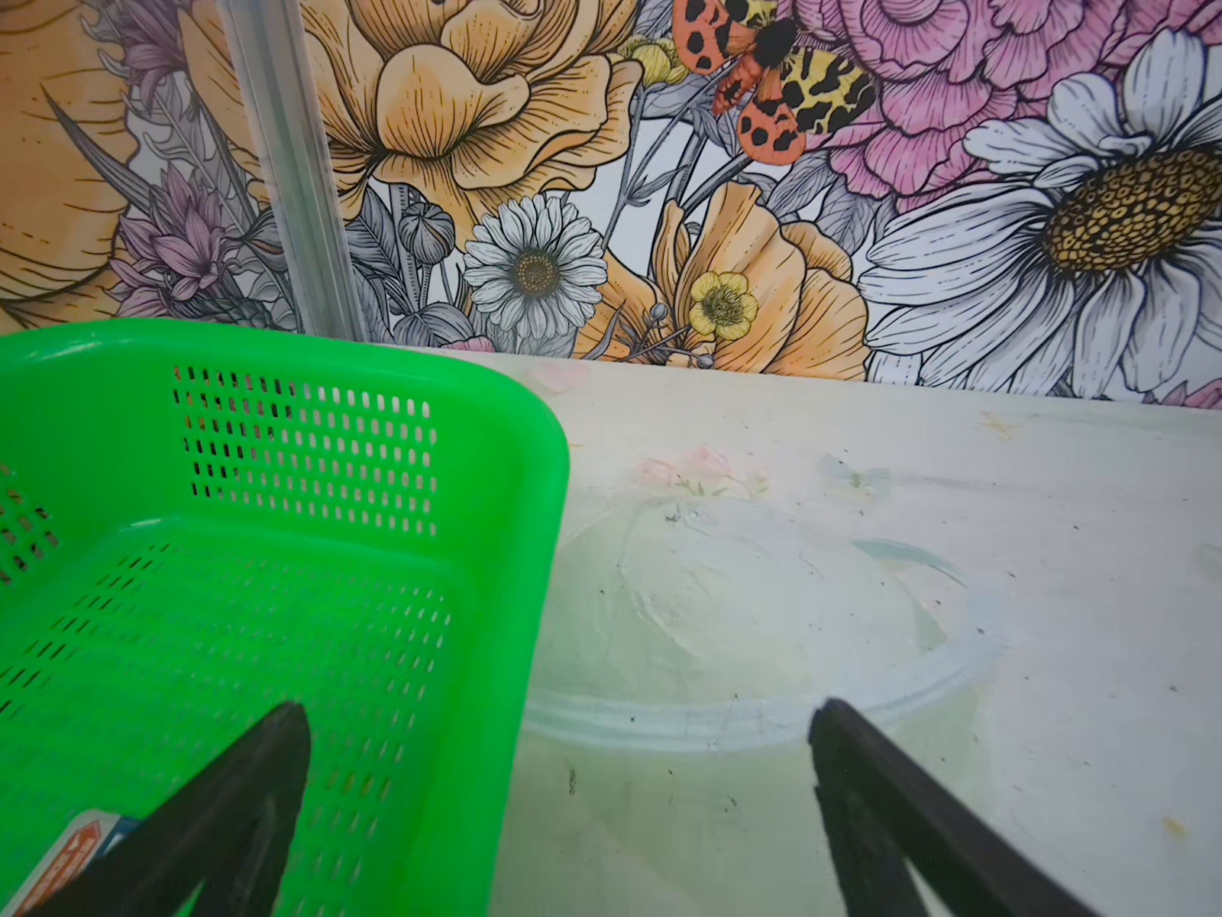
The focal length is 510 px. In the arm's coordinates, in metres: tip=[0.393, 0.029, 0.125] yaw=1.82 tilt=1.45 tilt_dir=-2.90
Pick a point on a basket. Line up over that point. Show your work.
Basket: at (176, 526)
Spot straight below the gripper: below the image
Error right in the image ≈ -0.192 m
Error up in the image ≈ 0.150 m
Image right, in the arm's axes = (cos(yaw), sin(yaw)) = (cos(1.82), sin(1.82)) = (-0.247, 0.969)
Image up, in the arm's axes = (-sin(yaw), cos(yaw)) = (-0.969, -0.247)
Move = error right · image right + error up · image up = -0.192 · (-0.247, 0.969) + 0.150 · (-0.969, -0.247) = (-0.098, -0.223) m
Target = tip + move = (0.393, 0.029) + (-0.098, -0.223) = (0.295, -0.194) m
Distance to move = √((-0.098)² + (-0.223)²) = 0.244 m
Lined up already (within 0.02 m)? 0.244 ≥ 0.02, so no
